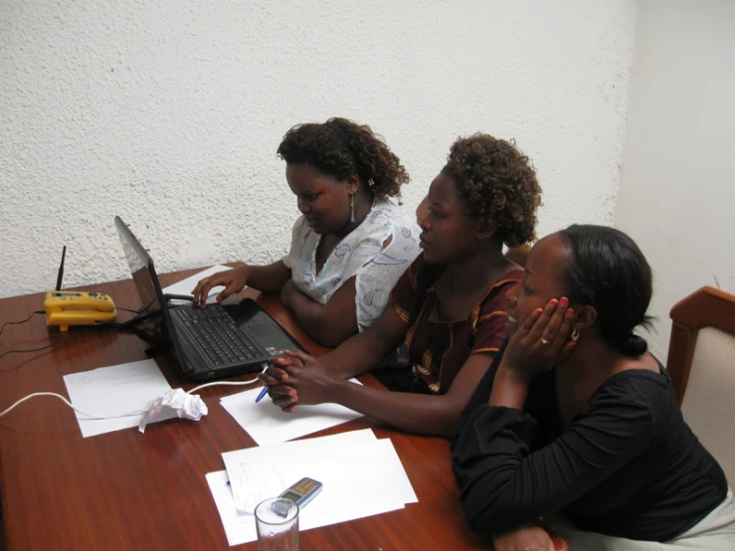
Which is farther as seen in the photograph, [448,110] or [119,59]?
[448,110]

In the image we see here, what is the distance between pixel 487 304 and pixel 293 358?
37cm

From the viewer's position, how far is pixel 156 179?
1.84m

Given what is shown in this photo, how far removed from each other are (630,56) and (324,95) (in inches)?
50.4

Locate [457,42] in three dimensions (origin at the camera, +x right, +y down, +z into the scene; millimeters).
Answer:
(301, -785, 2180)

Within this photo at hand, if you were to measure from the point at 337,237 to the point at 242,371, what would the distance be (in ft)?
1.69

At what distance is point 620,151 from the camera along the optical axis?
2.63 m

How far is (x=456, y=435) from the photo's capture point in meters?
1.04

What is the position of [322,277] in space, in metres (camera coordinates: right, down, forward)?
(-0.11, 0.01, 1.63)

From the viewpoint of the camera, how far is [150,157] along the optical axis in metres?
1.82

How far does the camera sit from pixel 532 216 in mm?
1274

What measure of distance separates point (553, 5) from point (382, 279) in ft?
4.63

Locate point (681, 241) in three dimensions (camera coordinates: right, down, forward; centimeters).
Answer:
(119, -13, 244)

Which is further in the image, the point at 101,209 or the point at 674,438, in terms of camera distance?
the point at 101,209

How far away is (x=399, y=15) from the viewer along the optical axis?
2.06 metres

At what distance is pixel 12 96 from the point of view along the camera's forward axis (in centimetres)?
163

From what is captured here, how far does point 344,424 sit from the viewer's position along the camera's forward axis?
1104 mm

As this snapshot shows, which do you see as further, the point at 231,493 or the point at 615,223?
the point at 615,223

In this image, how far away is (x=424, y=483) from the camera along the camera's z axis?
939 millimetres

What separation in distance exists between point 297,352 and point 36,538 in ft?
1.65

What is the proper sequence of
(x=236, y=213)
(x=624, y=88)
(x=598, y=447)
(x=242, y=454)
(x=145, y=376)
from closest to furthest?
(x=598, y=447) < (x=242, y=454) < (x=145, y=376) < (x=236, y=213) < (x=624, y=88)

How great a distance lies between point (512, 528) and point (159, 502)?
47cm

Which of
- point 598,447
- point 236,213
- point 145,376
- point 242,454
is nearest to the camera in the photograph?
point 598,447
